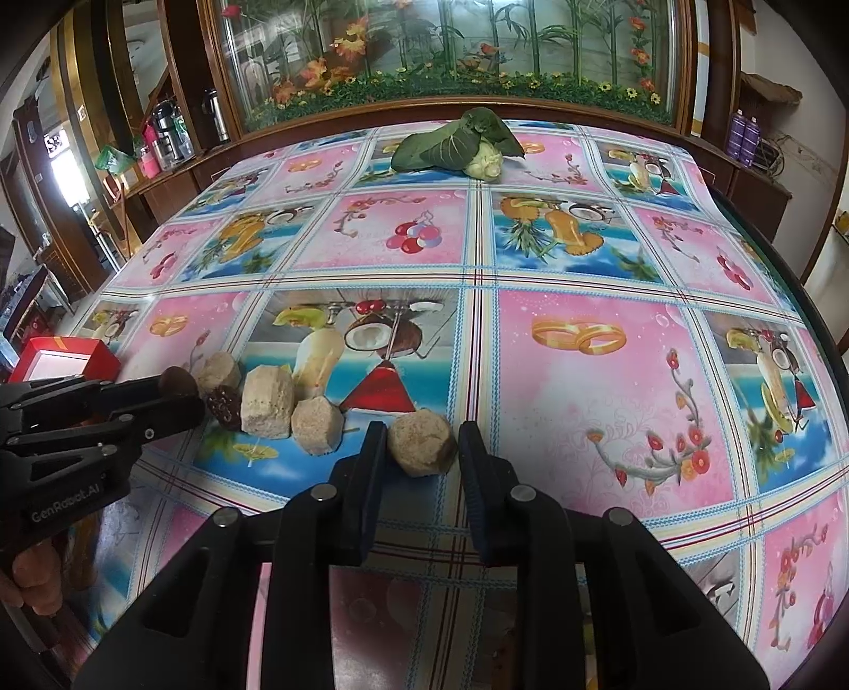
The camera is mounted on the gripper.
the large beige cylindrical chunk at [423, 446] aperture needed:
2.3 cm
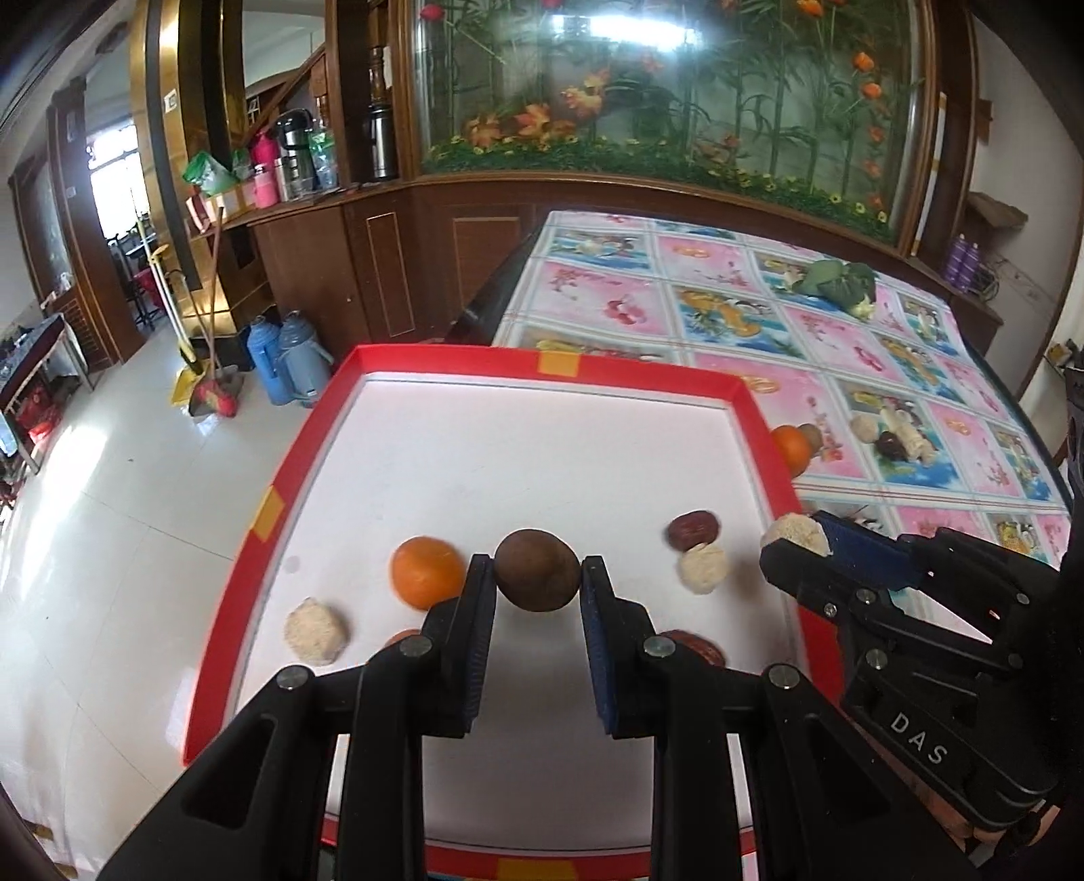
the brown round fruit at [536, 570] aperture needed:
2.4 cm
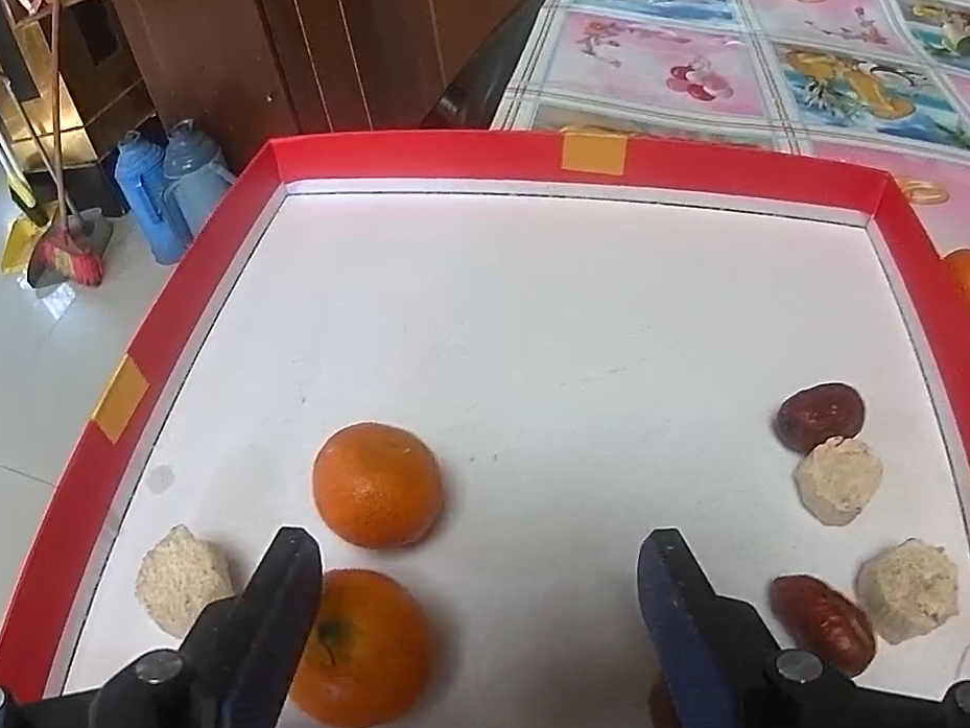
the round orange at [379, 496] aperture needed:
3.0 cm
